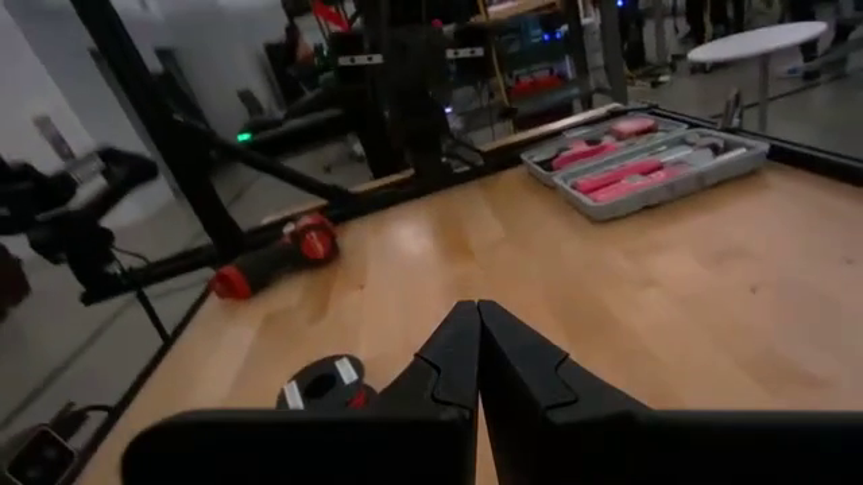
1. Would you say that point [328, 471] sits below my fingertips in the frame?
yes
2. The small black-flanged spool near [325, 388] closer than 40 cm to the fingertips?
yes
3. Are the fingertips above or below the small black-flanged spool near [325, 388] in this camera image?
above
